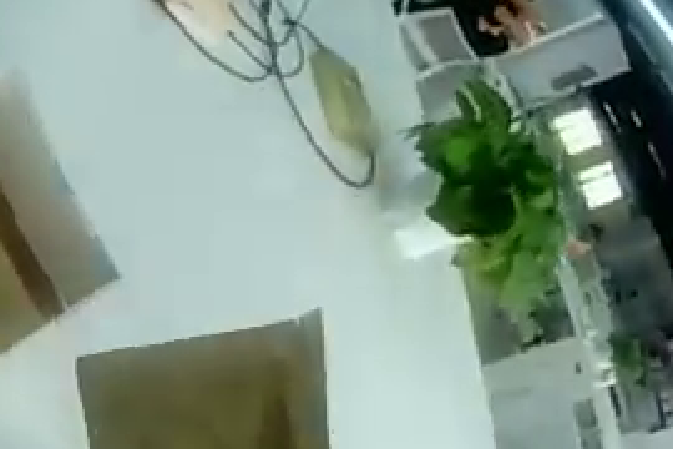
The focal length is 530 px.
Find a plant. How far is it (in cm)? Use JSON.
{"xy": [497, 200], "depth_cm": 78.8}
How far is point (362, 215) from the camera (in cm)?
88.0
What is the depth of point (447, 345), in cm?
102.1
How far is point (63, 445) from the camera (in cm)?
31.9
